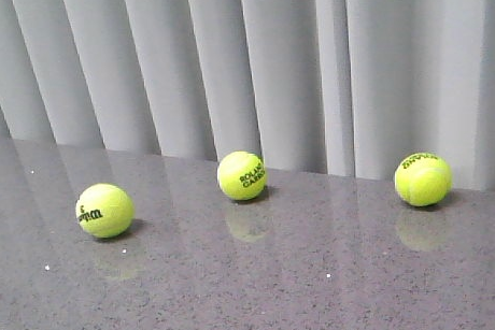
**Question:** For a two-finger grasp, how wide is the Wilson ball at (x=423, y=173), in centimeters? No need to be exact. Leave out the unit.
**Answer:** 7

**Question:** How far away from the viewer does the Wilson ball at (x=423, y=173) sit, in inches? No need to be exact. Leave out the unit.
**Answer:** 25

